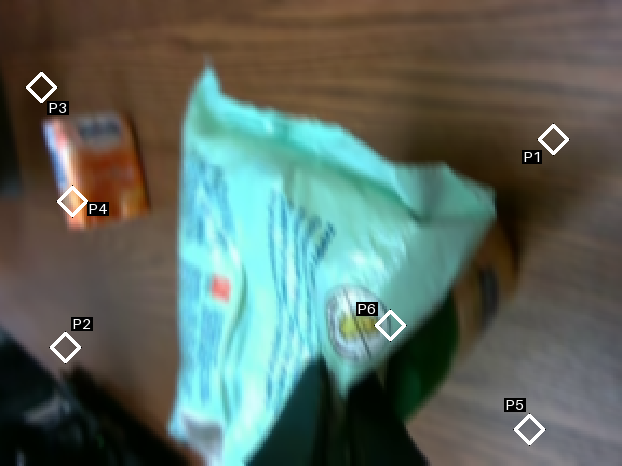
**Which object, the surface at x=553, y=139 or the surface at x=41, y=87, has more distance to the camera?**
The surface at x=41, y=87

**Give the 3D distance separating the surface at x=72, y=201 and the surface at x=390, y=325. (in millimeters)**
Roughly 289 mm

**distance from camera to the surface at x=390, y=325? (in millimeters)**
Roughly 73 mm

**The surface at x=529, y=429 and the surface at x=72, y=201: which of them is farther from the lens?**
The surface at x=72, y=201

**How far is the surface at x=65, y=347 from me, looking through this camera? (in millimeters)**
Roughly 567 mm

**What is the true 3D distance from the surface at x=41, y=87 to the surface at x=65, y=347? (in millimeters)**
Roughly 327 mm

